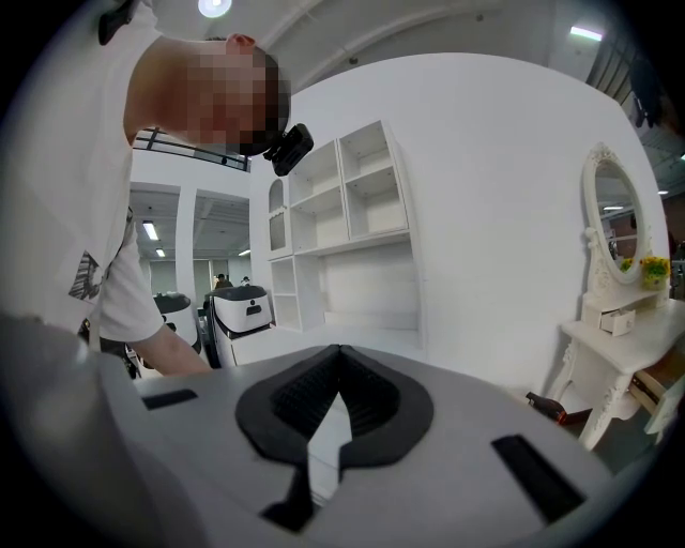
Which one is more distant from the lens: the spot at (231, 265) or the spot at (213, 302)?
spot at (231, 265)
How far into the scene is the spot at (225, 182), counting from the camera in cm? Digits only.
175
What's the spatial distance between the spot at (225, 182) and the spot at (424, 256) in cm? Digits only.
250
